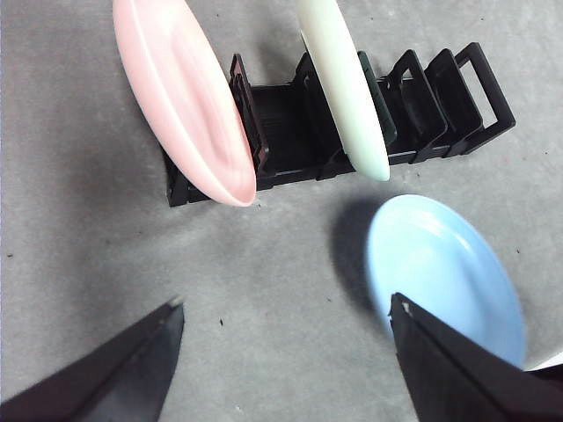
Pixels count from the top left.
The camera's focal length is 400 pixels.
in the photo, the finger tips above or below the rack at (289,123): Below.
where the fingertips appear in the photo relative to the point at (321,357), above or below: Above.
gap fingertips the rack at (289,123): 34.6cm.
